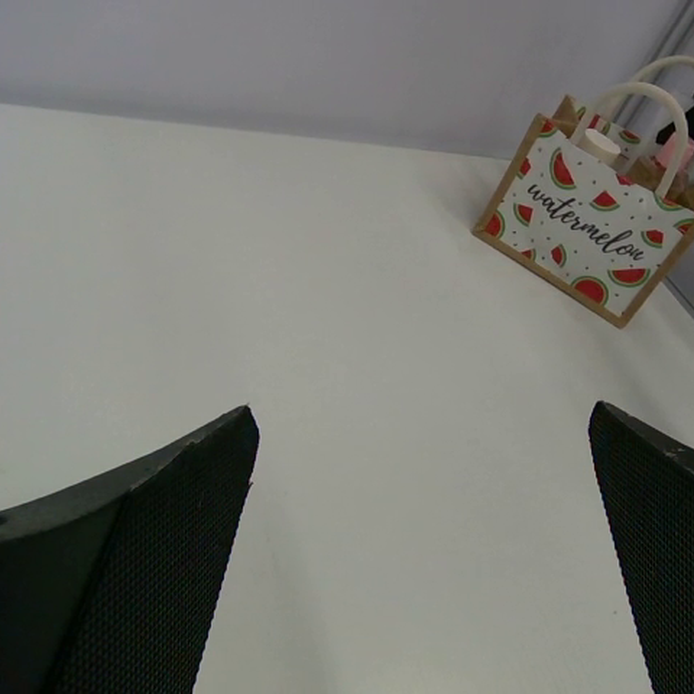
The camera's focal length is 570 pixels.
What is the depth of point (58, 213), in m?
0.475
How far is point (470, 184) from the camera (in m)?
0.772
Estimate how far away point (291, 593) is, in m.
0.345
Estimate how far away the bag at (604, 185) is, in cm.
61.6
